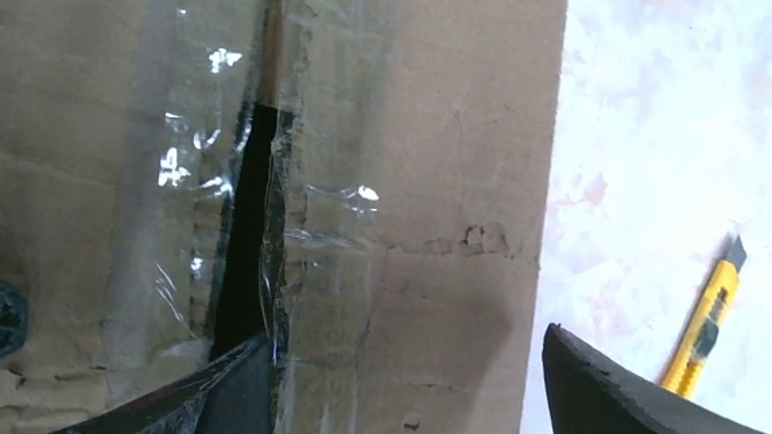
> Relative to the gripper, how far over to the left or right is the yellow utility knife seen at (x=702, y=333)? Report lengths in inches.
Around 7.3 in to the right.
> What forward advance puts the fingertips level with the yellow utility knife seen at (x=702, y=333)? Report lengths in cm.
Approx. 11.0 cm.
